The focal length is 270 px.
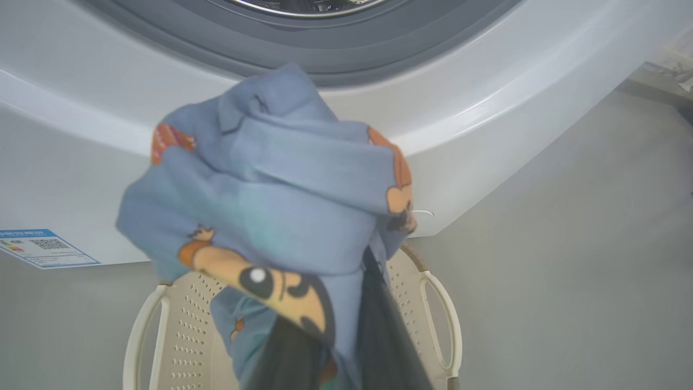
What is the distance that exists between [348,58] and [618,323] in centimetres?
72.0

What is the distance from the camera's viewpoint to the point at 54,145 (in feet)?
0.547

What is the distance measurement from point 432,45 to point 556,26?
0.098 metres

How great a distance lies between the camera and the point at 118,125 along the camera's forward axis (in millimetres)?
181

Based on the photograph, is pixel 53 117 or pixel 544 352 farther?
pixel 544 352

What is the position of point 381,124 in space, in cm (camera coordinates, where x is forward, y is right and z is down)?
(24.3, 3.4, -5.7)

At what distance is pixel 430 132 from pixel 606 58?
14.6cm

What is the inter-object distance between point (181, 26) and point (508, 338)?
22.97 inches

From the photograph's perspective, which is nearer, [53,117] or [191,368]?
[53,117]

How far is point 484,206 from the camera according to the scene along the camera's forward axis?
59.2 cm

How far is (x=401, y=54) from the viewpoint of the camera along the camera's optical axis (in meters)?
0.188

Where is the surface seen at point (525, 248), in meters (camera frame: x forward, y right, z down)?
(0.554, 0.380, 0.129)

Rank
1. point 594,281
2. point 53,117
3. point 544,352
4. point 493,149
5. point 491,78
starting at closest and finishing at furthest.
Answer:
1. point 53,117
2. point 491,78
3. point 493,149
4. point 544,352
5. point 594,281

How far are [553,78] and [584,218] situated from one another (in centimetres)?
62.8

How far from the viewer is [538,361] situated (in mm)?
427

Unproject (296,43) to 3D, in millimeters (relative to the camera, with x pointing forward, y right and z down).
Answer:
(201, -36, -108)

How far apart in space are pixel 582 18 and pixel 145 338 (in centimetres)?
41.8

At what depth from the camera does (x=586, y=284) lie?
535 millimetres

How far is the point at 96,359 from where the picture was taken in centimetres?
30.1

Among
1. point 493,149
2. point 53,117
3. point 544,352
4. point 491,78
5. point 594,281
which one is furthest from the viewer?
point 594,281

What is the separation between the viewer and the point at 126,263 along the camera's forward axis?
36.5 centimetres

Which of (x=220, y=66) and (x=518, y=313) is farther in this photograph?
(x=518, y=313)
